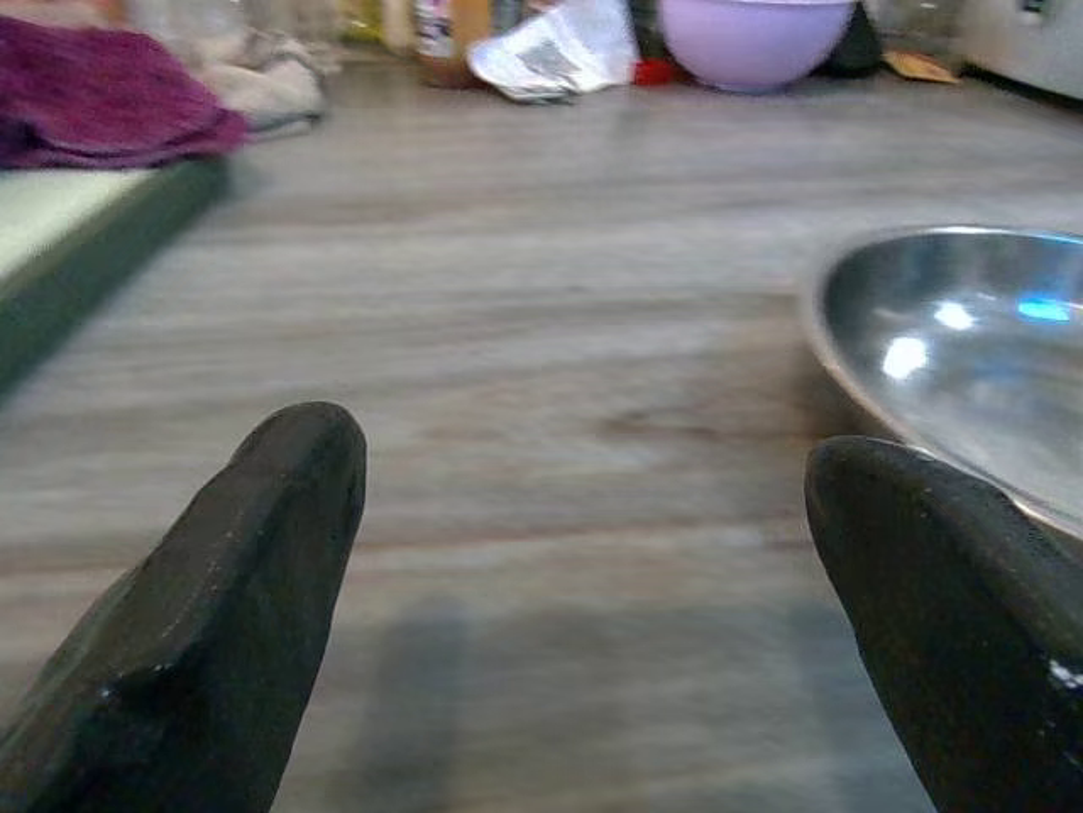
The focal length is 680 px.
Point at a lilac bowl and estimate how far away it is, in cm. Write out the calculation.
Pixel: (747, 46)
Endpoints: (669, 46), (833, 46)
Size in the image = 833 - 669 = 164 px
True size: about 11.6 cm
Distance = focal length * true size / size in the image = 680 * 11.6 / 164 = 48.1 cm
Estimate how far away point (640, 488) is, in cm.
16.7
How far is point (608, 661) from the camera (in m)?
0.13
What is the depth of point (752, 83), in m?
0.49
